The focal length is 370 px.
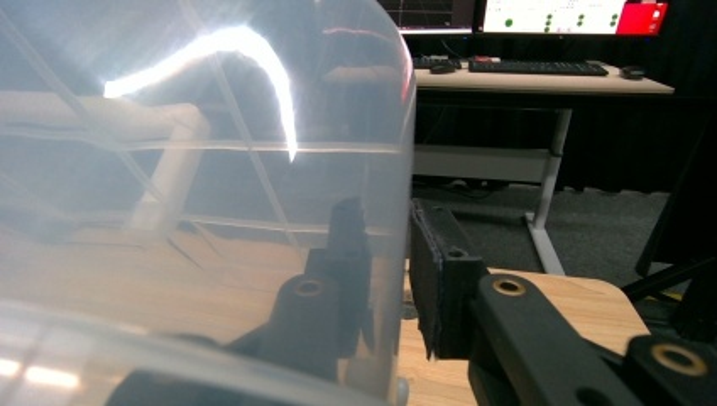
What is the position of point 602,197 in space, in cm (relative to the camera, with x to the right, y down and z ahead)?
(136.5, -3.3, 203.4)

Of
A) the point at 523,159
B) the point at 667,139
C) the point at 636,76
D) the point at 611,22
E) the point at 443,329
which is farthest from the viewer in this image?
the point at 667,139

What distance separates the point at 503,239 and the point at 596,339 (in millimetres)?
1381

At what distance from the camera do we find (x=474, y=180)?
6.874ft

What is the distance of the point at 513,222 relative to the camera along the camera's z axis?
1.798m

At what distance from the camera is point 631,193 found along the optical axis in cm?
206.6

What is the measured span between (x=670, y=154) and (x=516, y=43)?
1.172 m

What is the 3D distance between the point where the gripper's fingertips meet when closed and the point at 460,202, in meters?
1.951

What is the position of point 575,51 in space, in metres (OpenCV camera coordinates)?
(0.896, -0.623, 1.500)

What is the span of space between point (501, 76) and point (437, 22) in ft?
1.385

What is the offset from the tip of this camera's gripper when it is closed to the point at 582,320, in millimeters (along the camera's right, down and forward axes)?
(229, 118, 275)

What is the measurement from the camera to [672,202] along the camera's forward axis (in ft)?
3.316

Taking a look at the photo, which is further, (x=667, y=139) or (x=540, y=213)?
(x=667, y=139)

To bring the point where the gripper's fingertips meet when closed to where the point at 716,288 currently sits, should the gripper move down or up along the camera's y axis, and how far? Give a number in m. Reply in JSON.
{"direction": "down", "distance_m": 0.245}

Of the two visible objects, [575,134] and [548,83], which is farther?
[575,134]

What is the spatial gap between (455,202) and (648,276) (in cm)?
95.3

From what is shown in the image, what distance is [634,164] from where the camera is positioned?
1.984m

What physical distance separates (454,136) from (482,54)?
49.6 centimetres

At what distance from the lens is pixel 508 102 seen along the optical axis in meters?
1.025

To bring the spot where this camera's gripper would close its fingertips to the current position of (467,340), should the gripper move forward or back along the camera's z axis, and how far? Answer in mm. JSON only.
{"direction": "back", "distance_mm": 38}

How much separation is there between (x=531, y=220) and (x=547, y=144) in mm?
441

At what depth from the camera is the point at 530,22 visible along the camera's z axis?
1346 millimetres

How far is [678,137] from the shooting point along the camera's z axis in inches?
74.40

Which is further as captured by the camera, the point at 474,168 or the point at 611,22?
the point at 474,168

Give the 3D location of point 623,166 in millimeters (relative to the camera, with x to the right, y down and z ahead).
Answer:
(1451, -199, 1995)

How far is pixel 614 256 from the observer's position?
157.1 cm

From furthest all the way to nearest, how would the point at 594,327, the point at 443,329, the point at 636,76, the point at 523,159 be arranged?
the point at 523,159 > the point at 636,76 > the point at 594,327 > the point at 443,329
